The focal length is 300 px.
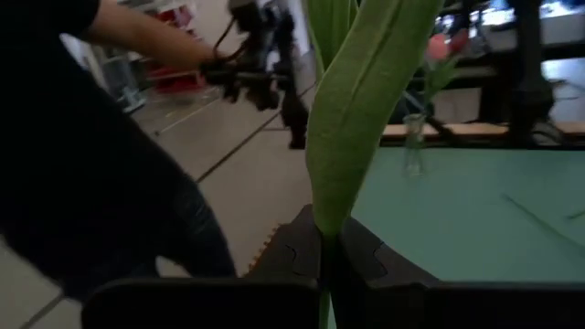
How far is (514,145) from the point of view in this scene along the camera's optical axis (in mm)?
731

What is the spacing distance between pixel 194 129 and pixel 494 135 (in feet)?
12.088

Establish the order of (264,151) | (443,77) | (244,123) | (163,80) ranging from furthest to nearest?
1. (163,80)
2. (244,123)
3. (264,151)
4. (443,77)

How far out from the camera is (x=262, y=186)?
2.425 metres

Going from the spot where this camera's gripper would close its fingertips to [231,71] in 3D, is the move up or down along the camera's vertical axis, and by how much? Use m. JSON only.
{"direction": "up", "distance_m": 0.220}

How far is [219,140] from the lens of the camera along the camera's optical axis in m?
3.439

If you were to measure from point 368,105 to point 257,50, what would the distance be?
61.5 cm

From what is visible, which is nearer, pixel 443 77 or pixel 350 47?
pixel 350 47

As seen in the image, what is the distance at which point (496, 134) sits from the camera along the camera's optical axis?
2.554ft

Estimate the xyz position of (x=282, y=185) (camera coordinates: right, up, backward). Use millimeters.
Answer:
(-100, -159, -2394)

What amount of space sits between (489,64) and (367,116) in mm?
1379

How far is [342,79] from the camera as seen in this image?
7.6 cm

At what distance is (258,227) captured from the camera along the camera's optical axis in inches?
79.12

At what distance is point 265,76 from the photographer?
0.644 meters

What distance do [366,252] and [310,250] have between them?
13 millimetres

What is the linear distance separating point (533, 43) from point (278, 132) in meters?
2.787

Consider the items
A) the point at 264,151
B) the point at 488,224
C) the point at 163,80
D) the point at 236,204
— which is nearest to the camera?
the point at 488,224

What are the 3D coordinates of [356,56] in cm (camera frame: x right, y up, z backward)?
(1.5, 2.7, -7.4)

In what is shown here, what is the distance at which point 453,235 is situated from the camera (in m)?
0.540

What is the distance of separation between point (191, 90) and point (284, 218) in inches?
145.10

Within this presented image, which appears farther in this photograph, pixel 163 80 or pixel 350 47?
pixel 163 80

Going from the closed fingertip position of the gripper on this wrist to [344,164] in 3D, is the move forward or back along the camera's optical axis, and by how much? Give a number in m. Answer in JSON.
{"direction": "back", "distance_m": 0.028}

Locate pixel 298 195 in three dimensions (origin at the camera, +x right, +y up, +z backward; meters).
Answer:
(0.023, -0.224, -2.231)

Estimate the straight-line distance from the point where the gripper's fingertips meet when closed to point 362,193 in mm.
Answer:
609

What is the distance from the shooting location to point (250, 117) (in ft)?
12.905

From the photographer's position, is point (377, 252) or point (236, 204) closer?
point (377, 252)

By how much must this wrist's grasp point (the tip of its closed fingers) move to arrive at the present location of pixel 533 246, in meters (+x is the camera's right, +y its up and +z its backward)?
(0.383, -0.116, -0.377)
